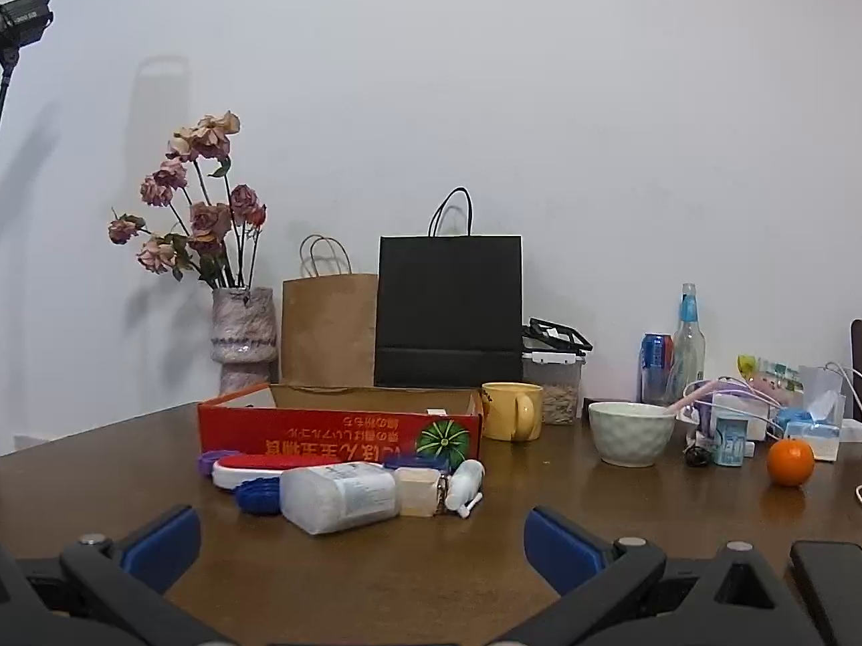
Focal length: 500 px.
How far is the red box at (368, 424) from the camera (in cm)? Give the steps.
Real size ≈ 32.3 cm
Endpoints: (199, 420), (480, 428)
Apparent size = √((480 − 199)² + (428 − 420)²) = 281 px
Depth = focal length × real size ÷ apparent size = 500 × 32.3 ÷ 281 = 57.5 cm
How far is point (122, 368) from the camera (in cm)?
116.6
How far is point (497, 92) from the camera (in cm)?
86.3
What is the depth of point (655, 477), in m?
0.504
